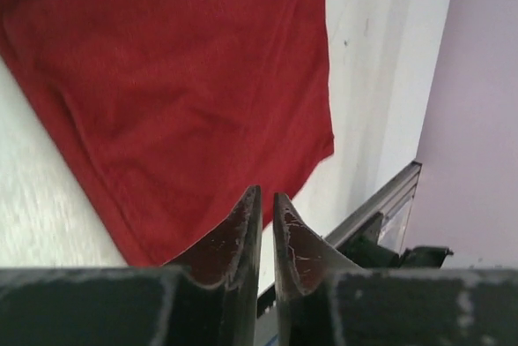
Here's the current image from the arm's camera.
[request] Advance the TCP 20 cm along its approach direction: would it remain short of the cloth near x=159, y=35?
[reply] No
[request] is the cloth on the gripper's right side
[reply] No
